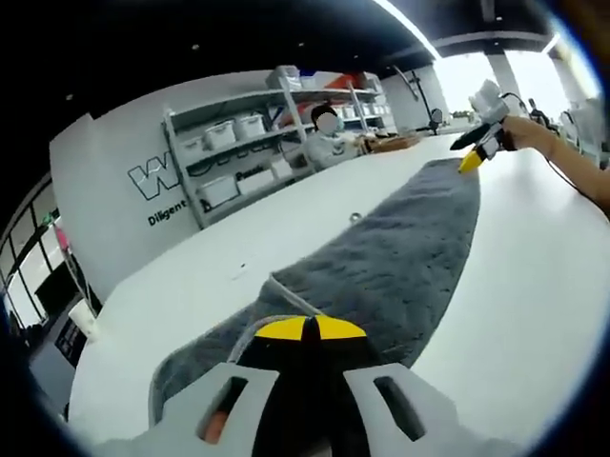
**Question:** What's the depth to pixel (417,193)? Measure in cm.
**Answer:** Pixel (417,193) sits about 32.9 cm away.

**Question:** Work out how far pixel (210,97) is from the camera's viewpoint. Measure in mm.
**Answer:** The camera is 2123 mm from pixel (210,97).

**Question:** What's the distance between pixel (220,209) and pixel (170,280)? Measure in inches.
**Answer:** ~65.7 in

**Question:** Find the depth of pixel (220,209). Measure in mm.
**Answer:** Somewhere near 1923 mm.

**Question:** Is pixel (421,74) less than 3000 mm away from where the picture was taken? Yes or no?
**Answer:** No

